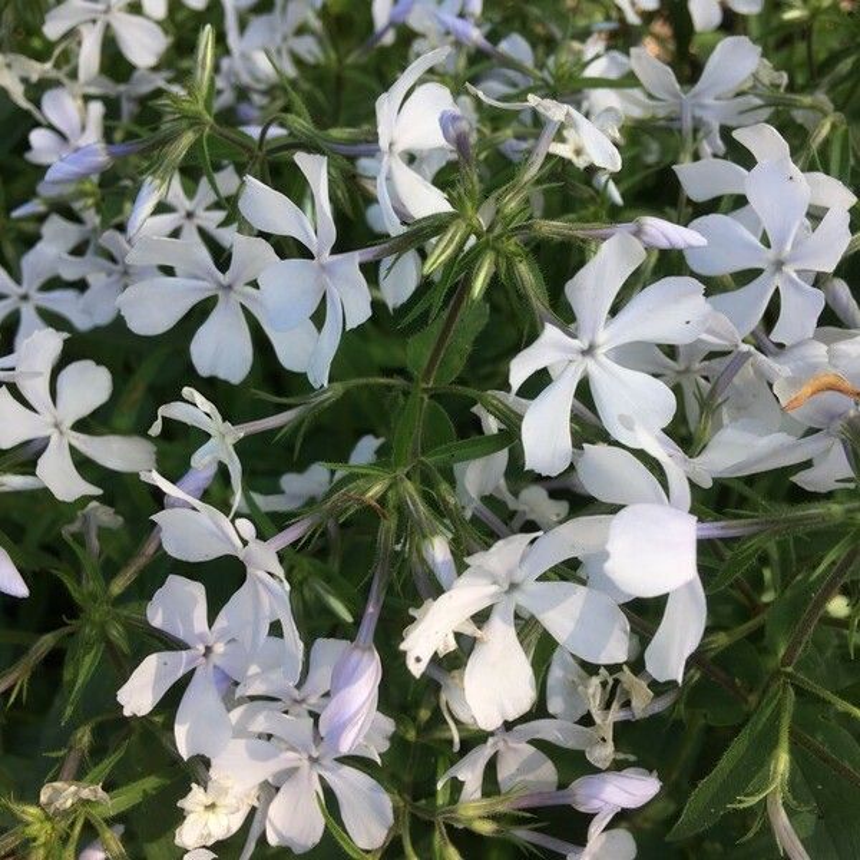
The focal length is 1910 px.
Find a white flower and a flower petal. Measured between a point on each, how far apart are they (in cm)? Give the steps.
White flower: pixel (651, 546), depth ~ 23.2 cm
Flower petal: pixel (499, 672), depth ~ 25.6 cm
Gap across the image ~ 2.5 cm
Depth gap = 25.6 - 23.2 = 2.4 cm
Total distance = sqrt(gap across the image**2 + depth gap**2) = sqrt(2.5**2 + 2.4**2) = 3.5 cm
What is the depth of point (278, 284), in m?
0.268
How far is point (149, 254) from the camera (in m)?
0.298
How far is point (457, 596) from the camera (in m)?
0.245
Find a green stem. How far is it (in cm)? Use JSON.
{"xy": [819, 607], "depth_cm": 26.5}
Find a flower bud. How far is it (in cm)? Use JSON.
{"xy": [351, 697], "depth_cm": 25.2}
